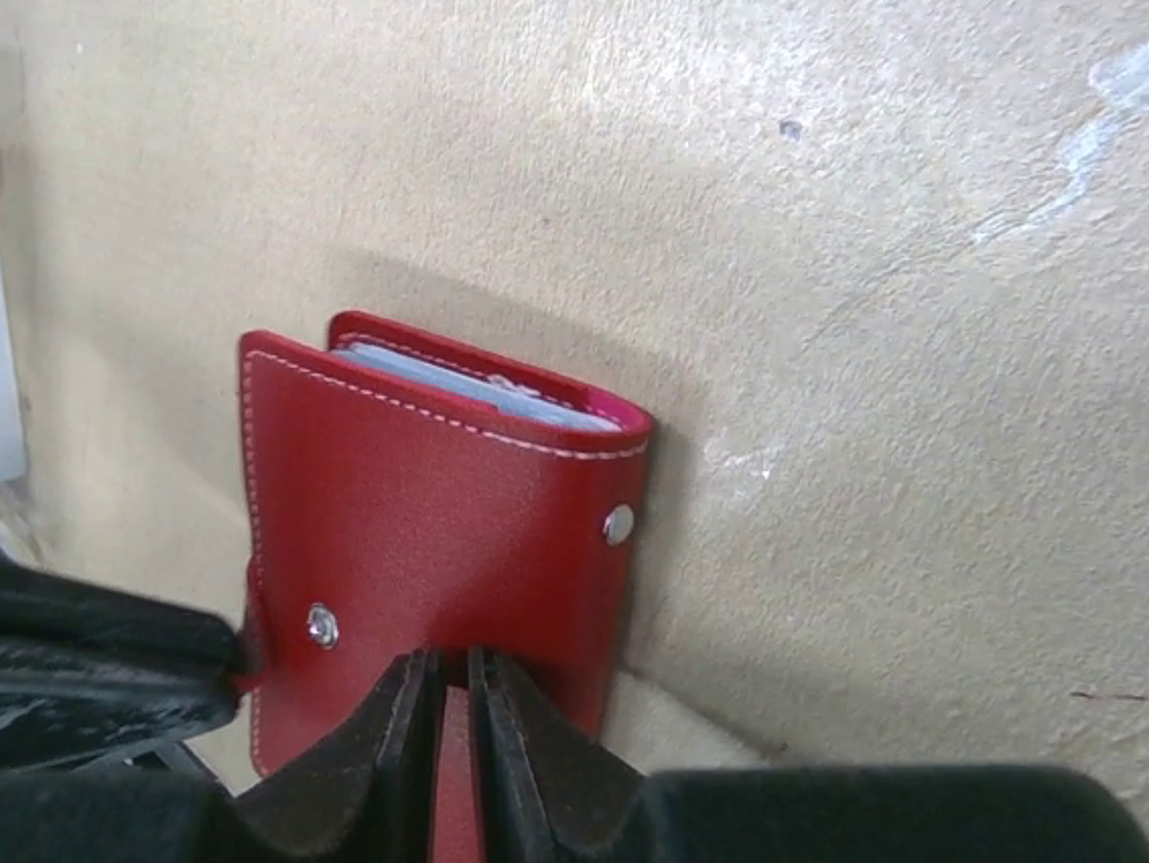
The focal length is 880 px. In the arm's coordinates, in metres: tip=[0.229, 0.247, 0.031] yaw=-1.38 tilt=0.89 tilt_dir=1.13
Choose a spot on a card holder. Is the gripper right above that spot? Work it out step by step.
Card holder: at (443, 510)
Where the gripper would land: (454, 692)
Error right in the picture ~ -0.005 m
Error up in the picture ~ 0.030 m
Picture right, in the arm's axes = (cos(yaw), sin(yaw)) = (cos(-1.38), sin(-1.38)) = (0.190, -0.982)
Picture up, in the arm's axes = (-sin(yaw), cos(yaw)) = (0.982, 0.190)
Move = error right * picture right + error up * picture up = -0.005 * (0.190, -0.982) + 0.030 * (0.982, 0.190) = (0.029, 0.011) m
Target = tip + move = (0.229, 0.247) + (0.029, 0.011) = (0.258, 0.258) m
Distance to move = sqrt(0.029**2 + 0.011**2) = 0.031 m
Lined up (within 0.02 m)? 0.031 >= 0.02, so no
